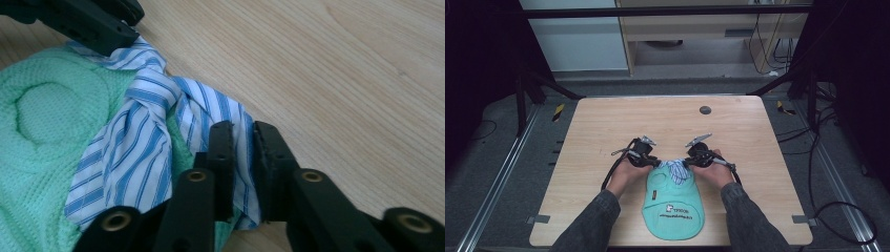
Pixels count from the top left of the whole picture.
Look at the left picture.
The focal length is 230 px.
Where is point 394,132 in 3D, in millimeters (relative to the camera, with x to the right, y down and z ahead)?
(83, 3, 109)

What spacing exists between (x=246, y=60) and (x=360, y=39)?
0.066 meters

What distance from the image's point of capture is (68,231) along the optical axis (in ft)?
0.324

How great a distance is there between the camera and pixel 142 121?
0.091m

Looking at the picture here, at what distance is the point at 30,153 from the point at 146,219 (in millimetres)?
101

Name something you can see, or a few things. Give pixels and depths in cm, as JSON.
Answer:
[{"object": "knot", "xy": [152, 97], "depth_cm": 9.0}]

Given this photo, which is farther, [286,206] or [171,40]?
[171,40]

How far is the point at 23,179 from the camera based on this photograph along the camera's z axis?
0.114 meters

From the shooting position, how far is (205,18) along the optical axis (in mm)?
145

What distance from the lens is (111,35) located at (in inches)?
4.72

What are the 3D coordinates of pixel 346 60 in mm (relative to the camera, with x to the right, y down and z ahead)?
(68, -36, 125)

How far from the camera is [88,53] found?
13.2cm

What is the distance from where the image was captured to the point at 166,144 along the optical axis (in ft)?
0.291

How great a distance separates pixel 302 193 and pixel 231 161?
2.2 centimetres

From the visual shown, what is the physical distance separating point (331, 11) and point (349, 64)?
0.039 meters

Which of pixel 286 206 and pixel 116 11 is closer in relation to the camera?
pixel 286 206

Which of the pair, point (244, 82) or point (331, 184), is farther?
point (244, 82)

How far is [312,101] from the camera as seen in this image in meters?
0.119
